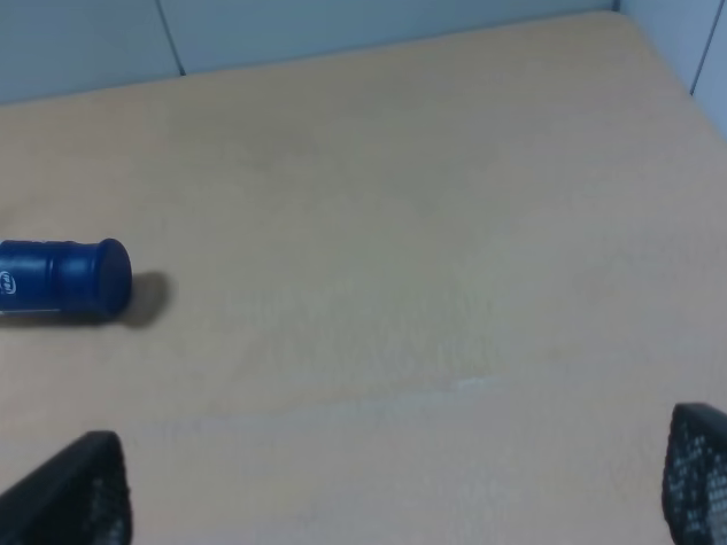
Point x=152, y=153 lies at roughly 58.8 centimetres from the camera.
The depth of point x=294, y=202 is 53.0 centimetres.
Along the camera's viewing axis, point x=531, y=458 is 36.9 centimetres out.
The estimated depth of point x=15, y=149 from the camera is 60.9 centimetres.
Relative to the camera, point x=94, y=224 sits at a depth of 53.3 centimetres.
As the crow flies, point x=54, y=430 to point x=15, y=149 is 30.8 centimetres.
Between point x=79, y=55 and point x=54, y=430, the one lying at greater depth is point x=79, y=55.
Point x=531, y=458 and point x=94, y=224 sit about 36.3 centimetres from each other.
